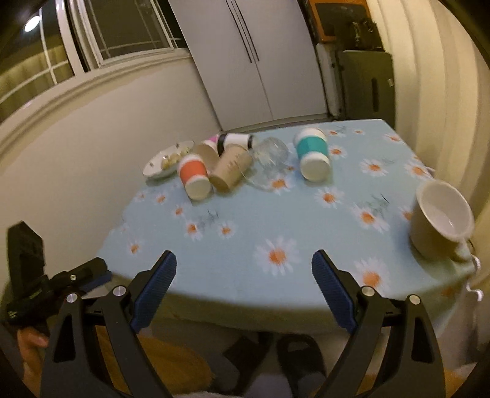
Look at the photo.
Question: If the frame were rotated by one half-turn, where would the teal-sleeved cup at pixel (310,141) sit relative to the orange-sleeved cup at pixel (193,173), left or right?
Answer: Left

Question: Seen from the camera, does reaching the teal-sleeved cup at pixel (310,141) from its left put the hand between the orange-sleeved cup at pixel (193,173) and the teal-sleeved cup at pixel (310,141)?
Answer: Yes

